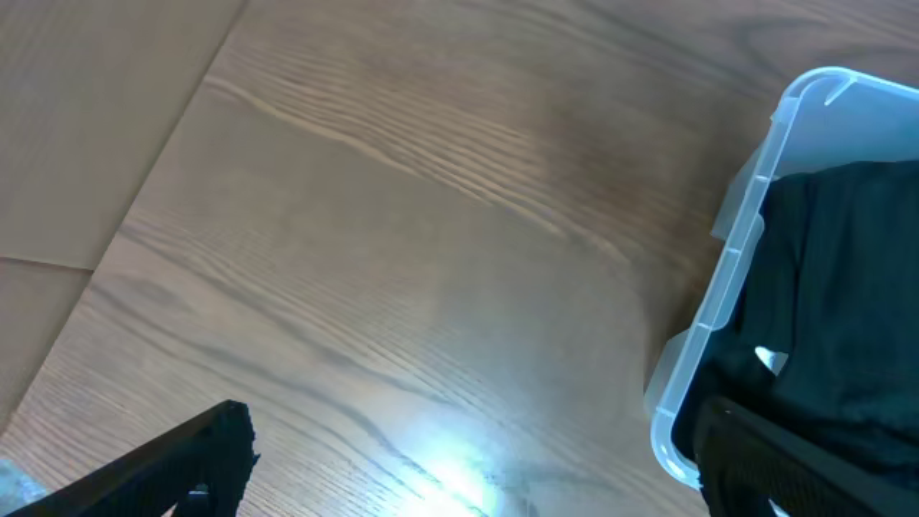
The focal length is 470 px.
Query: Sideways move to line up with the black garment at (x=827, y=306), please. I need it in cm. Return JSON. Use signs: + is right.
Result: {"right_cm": 26.7}
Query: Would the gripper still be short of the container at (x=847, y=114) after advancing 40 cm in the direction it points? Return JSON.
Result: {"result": false}
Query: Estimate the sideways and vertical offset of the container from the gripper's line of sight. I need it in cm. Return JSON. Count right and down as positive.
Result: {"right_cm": 26.8, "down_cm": -2.2}
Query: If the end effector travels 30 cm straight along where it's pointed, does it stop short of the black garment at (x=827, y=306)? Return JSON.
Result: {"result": false}
